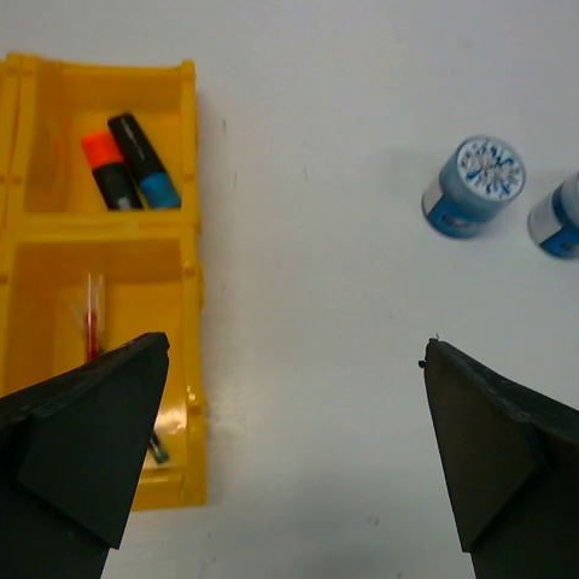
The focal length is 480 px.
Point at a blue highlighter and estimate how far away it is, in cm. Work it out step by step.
Position in the image: (145, 165)
Endpoints: (130, 170), (157, 156)
Size in pixels = sqrt((157 - 130)^2 + (170 - 156)^2) = 30 px
Actual size: about 2.5 cm
Distance = focal length * actual size / size in pixels = 480 * 2.5 / 30 = 40.0 cm
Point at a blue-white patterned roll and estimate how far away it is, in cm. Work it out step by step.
Position in the image: (483, 177)
Endpoints: (432, 226), (511, 148)
Size in pixels = sqrt((511 - 432)^2 + (226 - 148)^2) = 111 px
Actual size: about 9.4 cm
Distance = focal length * actual size / size in pixels = 480 * 9.4 / 111 = 40.6 cm
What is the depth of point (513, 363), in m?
0.421
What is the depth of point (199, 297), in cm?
32.3
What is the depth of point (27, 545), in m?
0.080
